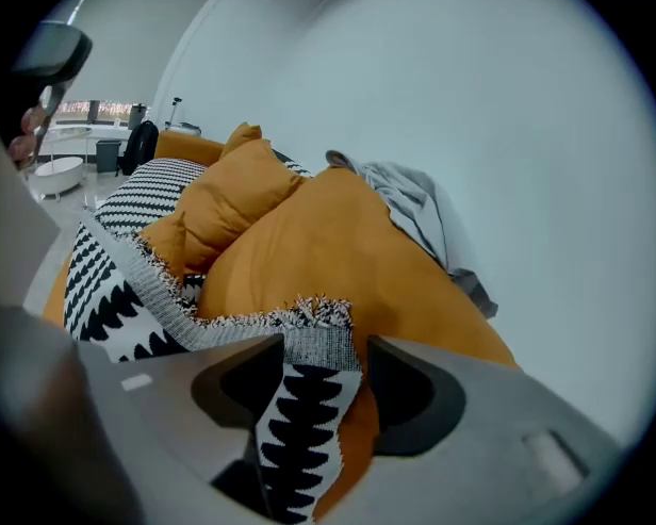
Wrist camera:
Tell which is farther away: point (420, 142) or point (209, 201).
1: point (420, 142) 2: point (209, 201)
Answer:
2
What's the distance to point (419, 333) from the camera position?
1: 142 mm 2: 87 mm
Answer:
2
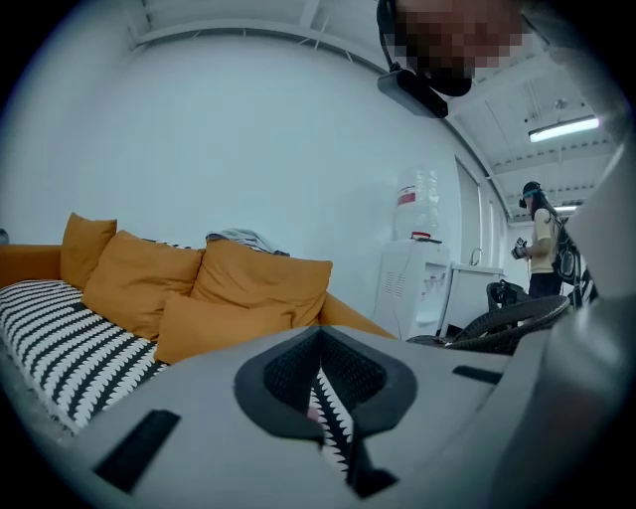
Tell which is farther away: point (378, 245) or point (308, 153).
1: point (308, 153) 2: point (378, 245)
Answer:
2
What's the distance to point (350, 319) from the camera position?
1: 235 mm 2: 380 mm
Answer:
2
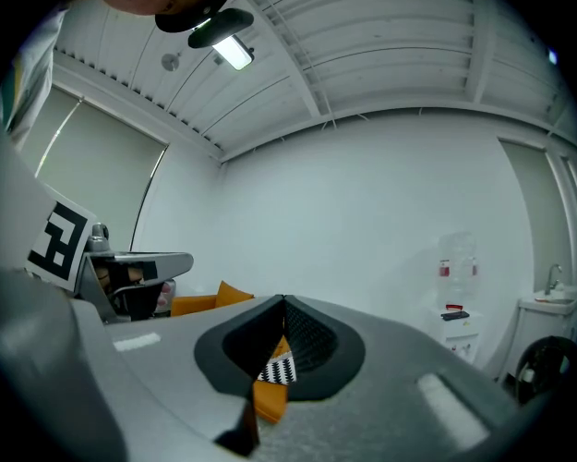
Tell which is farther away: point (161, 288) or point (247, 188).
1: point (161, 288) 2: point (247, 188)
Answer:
2
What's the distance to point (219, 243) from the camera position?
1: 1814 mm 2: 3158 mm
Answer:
1
